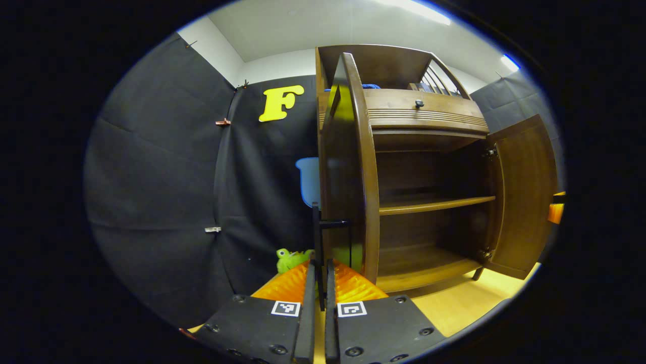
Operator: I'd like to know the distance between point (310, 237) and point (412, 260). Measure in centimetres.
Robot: 57.8 centimetres
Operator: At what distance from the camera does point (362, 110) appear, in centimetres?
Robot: 13.5 centimetres
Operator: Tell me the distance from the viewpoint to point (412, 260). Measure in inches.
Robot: 21.0 inches
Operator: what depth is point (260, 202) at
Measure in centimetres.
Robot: 88.9 centimetres
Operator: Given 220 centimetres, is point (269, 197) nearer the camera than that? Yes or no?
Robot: Yes
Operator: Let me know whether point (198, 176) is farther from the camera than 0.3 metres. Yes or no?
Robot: Yes
